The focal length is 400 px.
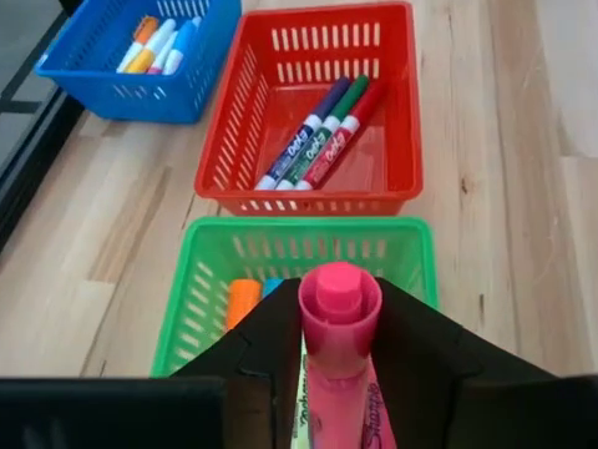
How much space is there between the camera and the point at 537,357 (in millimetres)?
195

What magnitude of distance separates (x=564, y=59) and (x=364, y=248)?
232 mm

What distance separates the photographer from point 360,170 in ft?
0.87

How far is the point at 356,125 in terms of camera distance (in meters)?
0.27

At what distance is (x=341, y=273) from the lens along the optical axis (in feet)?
0.29

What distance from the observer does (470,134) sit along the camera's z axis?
26.9 centimetres

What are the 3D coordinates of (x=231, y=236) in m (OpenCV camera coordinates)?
(-0.033, 0.006, 0.197)

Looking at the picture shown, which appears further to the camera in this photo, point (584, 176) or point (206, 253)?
point (584, 176)

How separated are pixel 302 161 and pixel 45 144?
20.1 centimetres

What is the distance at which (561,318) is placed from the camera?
20.3 cm

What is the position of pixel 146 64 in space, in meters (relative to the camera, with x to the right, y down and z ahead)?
(-0.125, -0.132, 0.331)

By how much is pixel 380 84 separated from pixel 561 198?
138 mm

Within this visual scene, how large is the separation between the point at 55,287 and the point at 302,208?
0.17 meters

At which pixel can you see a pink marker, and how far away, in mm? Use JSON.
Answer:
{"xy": [338, 313], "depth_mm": 89}

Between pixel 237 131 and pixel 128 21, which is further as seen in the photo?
pixel 128 21

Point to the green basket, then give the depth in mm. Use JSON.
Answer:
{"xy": [212, 267], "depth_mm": 204}

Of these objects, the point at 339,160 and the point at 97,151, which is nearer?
the point at 339,160

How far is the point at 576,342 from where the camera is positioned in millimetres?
196

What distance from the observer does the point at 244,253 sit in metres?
0.21
